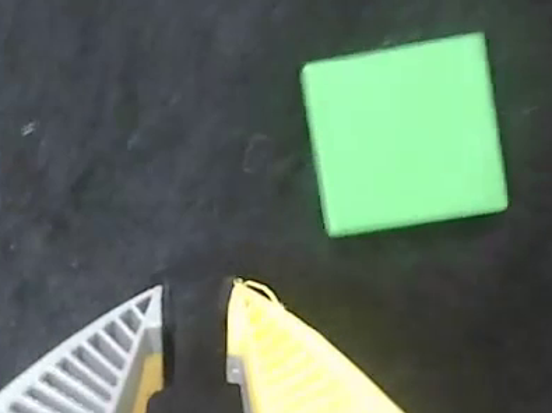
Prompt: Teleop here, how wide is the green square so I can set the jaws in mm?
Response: My estimate is 35 millimeters.

